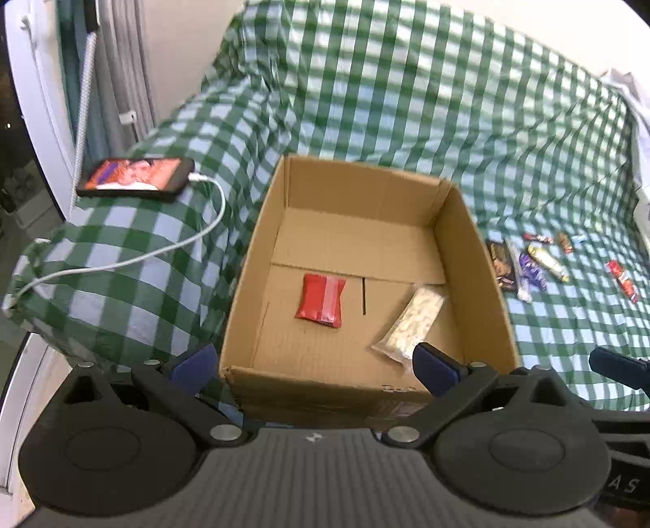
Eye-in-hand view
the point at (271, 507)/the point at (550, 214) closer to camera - the point at (271, 507)
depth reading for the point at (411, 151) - 59.6 cm
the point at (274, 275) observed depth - 41.0 cm
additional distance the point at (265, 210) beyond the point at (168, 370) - 25.5 cm
